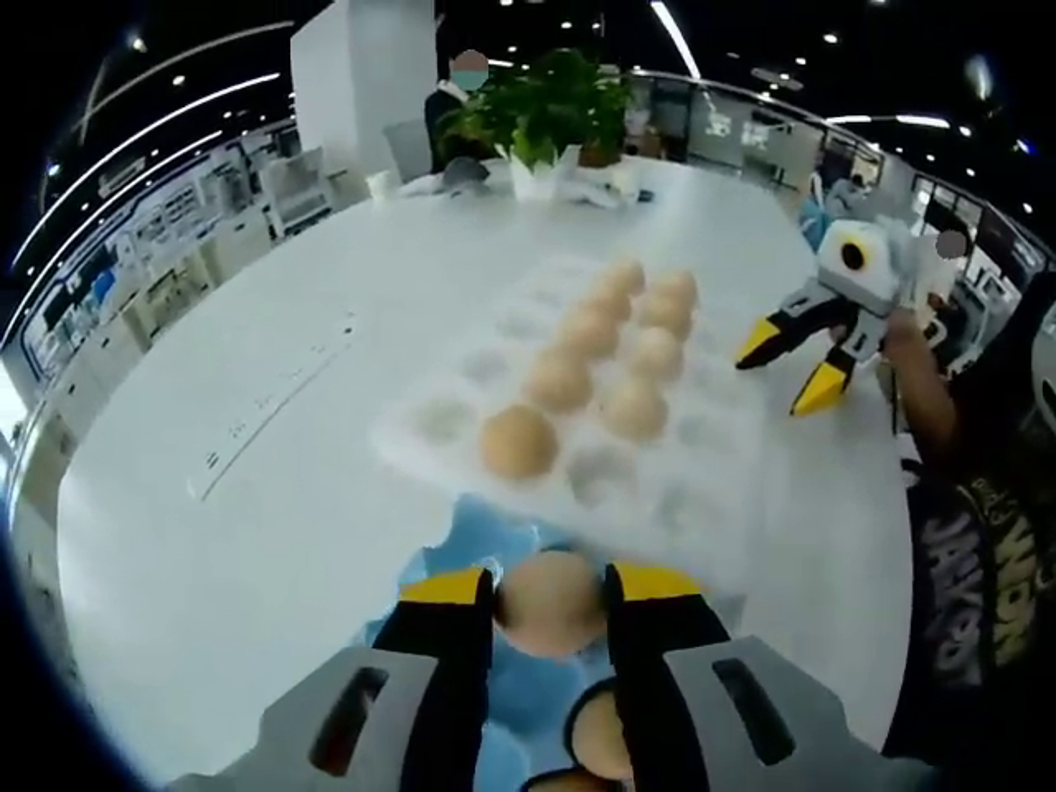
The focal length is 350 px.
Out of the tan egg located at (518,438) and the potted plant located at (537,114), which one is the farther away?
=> The potted plant
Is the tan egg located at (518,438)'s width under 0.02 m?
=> No
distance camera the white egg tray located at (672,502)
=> Around 0.167 m
